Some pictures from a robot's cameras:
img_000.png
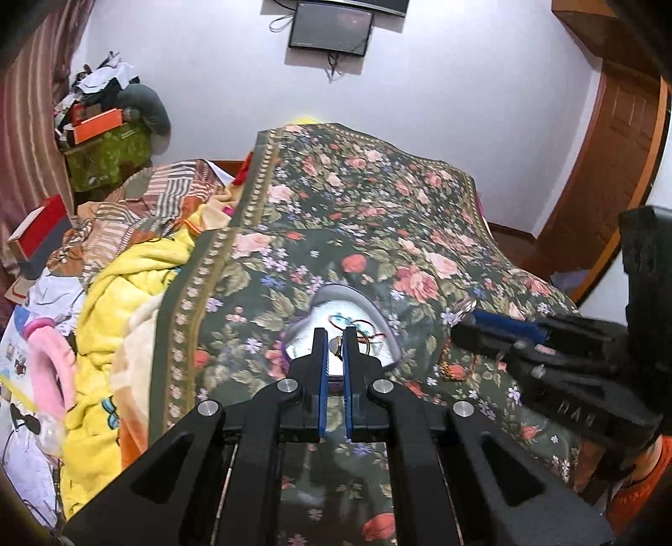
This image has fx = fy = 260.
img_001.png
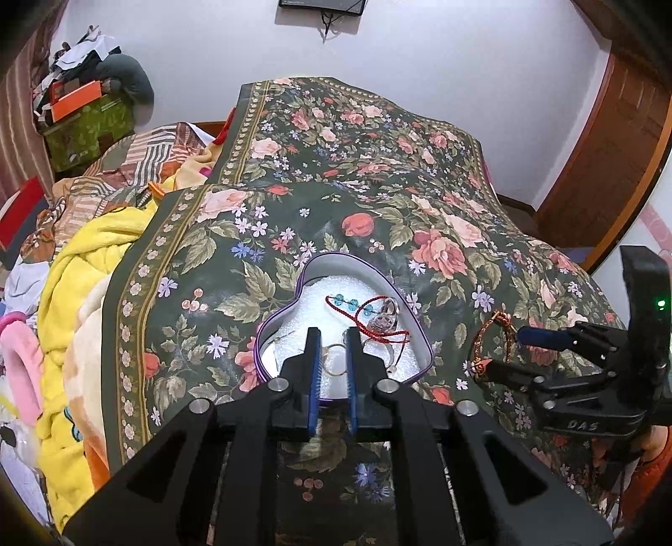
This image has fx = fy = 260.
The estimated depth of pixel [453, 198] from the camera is 0.38 metres.
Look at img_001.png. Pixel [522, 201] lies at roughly 1.78 metres from the camera.
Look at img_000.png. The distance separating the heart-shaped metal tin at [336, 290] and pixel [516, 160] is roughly 1.92 metres.
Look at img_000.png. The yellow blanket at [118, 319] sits 0.24 metres from the camera.
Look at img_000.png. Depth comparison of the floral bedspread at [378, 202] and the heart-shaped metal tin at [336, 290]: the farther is the floral bedspread.
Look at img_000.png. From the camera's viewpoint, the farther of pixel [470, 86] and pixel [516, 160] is pixel [516, 160].
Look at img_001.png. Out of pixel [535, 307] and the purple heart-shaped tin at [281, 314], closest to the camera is the purple heart-shaped tin at [281, 314].
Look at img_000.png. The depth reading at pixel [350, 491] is 0.13 metres.
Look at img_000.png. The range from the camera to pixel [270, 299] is 0.25 metres.
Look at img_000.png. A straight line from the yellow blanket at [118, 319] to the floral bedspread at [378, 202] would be 0.54 metres long.
